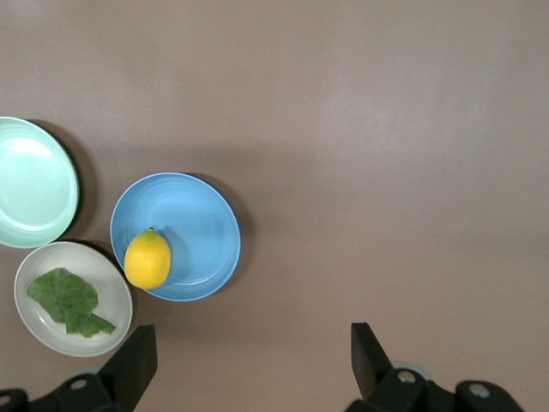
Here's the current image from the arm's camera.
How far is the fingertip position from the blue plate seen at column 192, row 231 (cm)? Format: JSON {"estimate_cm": 36.5}
